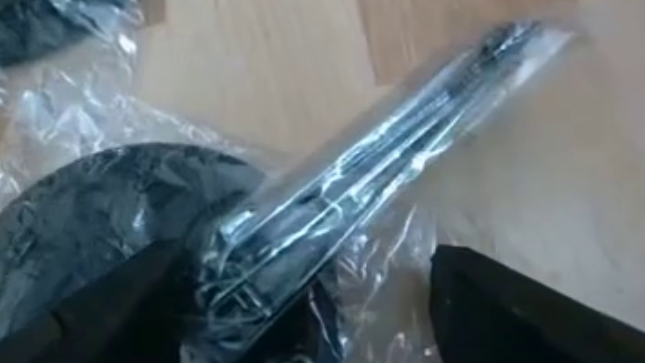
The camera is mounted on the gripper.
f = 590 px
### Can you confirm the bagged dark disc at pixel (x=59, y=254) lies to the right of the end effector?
no

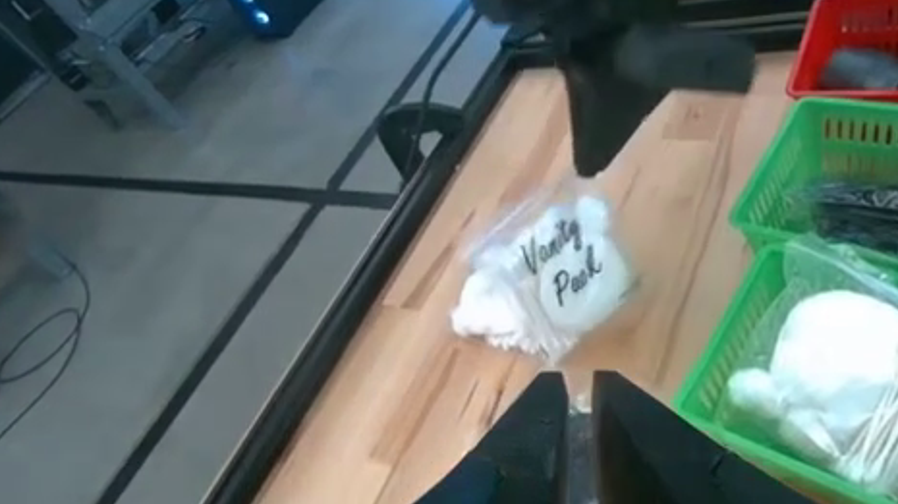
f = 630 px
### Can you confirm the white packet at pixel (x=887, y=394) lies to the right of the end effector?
yes

